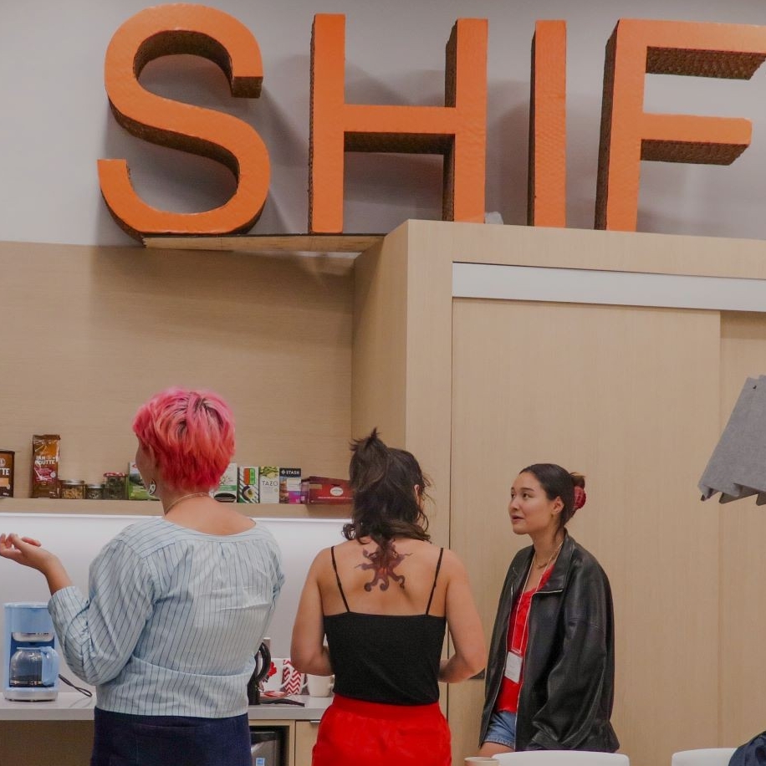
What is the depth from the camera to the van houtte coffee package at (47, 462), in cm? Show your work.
Edges: (46, 434), (45, 497)
Actual size parallel to the image plane ~ 23.0 cm
Size in the image = sqrt((46 - 45)**2 + (497 - 434)**2) = 63 px
Focal length ~ 1290 px
Distance from the camera = focal length * actual size / size in the image = 1290 * 23.0 / 63 = 471.0 cm
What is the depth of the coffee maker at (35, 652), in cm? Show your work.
Edges: (32, 603), (31, 701)
Actual size parallel to the image plane ~ 34.6 cm
Size in the image = sqrt((32 - 31)**2 + (701 - 603)**2) = 98 px
Distance from the camera = focal length * actual size / size in the image = 1290 * 34.6 / 98 = 455.4 cm
